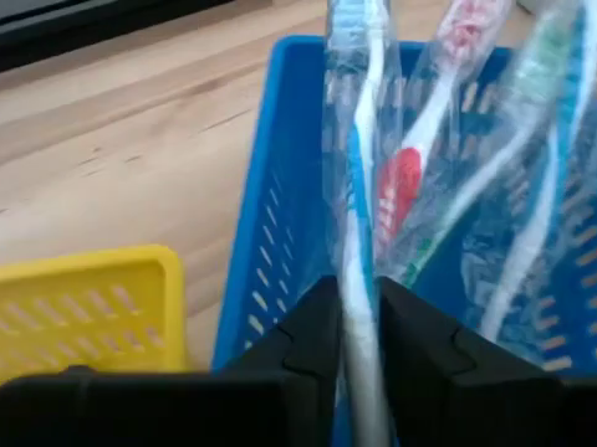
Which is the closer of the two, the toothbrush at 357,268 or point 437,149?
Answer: the toothbrush at 357,268
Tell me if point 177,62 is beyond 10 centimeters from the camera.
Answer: yes
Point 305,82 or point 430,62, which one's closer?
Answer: point 430,62
